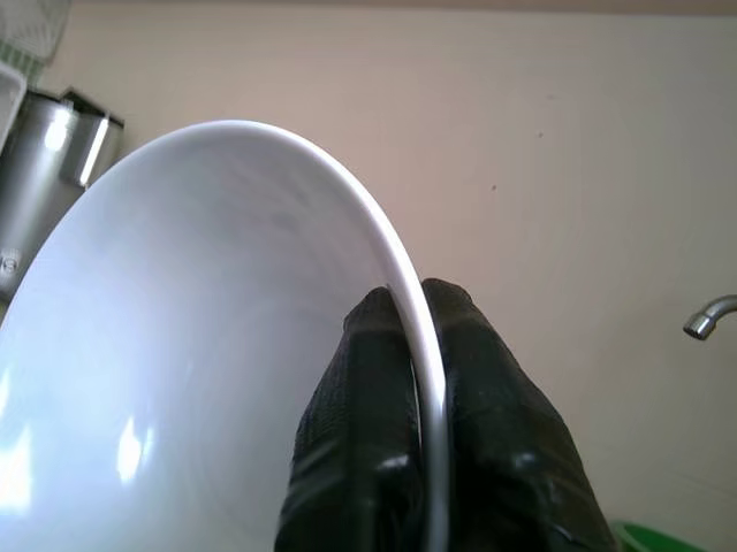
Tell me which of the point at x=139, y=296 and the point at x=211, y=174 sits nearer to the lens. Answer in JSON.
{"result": "point at x=211, y=174"}
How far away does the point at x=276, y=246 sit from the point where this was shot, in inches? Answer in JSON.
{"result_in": 5.1}
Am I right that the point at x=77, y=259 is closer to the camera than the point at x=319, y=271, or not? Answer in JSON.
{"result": false}
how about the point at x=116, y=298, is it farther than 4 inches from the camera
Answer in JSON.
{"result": true}
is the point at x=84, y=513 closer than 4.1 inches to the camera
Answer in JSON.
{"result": false}
